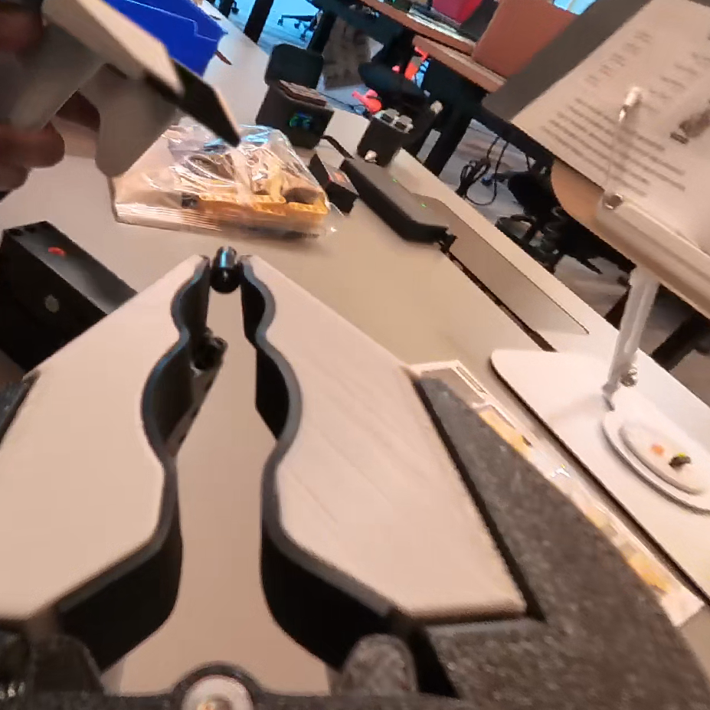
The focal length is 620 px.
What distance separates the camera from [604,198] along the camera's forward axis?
0.413m

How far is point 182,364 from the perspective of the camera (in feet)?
0.322

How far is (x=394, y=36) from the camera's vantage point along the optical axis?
252.7 centimetres

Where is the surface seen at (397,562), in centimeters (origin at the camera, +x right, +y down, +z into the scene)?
(0.4, 2.3, 7.3)

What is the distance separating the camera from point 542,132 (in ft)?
1.536

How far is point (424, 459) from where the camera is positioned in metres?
0.086

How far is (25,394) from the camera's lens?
0.085m

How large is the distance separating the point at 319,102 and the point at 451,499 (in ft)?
2.197

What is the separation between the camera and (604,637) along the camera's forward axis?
7.0 cm

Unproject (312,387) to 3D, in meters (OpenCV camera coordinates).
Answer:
(-0.007, 0.005, 0.096)

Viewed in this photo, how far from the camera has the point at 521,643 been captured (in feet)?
0.222

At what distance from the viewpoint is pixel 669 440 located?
1.663 ft

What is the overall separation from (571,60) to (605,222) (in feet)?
0.481

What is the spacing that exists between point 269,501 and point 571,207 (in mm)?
415

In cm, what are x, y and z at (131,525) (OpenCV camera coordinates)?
(-2.7, 2.0, 7.0)
